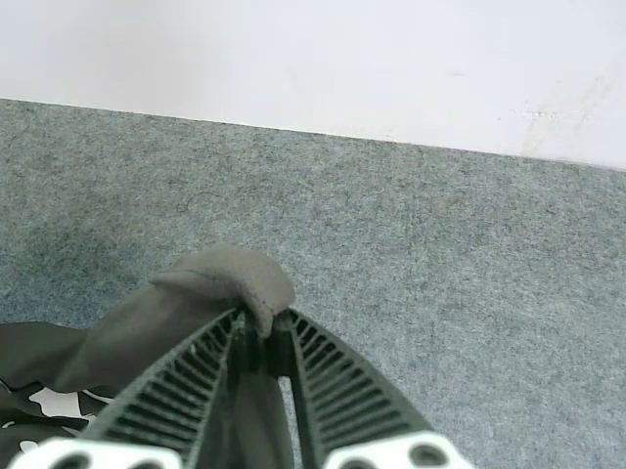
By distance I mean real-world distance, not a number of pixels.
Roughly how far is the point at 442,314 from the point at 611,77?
228 mm

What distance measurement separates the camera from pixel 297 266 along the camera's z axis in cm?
36.0

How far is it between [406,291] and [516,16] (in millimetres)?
216

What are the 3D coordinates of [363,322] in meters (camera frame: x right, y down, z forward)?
(0.044, 0.072, 0.342)

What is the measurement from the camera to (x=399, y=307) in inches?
13.79

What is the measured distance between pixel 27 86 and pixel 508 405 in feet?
1.594

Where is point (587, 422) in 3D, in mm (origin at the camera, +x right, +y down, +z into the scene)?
(203, 140, 321)

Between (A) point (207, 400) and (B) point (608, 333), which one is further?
(B) point (608, 333)

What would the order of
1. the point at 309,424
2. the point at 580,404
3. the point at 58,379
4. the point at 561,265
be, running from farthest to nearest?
the point at 561,265 → the point at 580,404 → the point at 58,379 → the point at 309,424

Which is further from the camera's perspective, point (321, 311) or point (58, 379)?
point (321, 311)

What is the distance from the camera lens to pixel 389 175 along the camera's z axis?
408mm

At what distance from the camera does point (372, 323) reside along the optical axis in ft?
1.122

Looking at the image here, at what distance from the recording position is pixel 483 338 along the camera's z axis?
13.52 inches

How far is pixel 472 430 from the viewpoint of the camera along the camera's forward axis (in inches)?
12.31

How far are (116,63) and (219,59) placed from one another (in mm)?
91

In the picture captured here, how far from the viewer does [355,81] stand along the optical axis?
14.75 inches

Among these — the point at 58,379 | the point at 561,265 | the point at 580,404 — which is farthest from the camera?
the point at 561,265

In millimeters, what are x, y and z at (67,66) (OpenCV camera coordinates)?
(-208, -141, 389)

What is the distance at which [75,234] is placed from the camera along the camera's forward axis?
359mm

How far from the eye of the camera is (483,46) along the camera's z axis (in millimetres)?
336

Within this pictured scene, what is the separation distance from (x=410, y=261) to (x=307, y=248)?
8.6 centimetres

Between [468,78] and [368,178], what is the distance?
0.115 metres

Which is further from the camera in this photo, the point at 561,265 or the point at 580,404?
the point at 561,265
